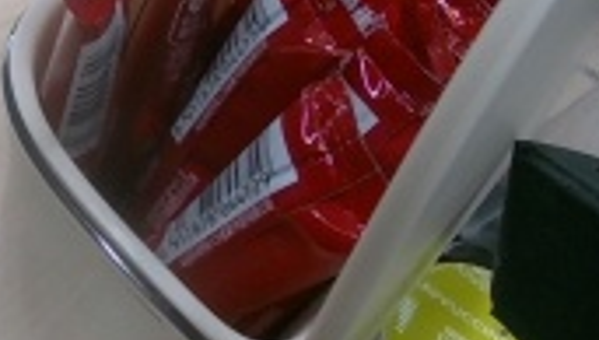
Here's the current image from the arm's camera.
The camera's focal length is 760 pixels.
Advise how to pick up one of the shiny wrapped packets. Pinch it gently by one end.
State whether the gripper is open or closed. No gripper can be clearly made out in this view, so its state can't be told.
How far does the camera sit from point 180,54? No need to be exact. Close to 138mm.
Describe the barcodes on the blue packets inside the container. The packets with barcodes are red, not blue.
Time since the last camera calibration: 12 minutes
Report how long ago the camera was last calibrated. 12 minutes ago
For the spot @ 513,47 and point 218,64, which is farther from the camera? point 218,64
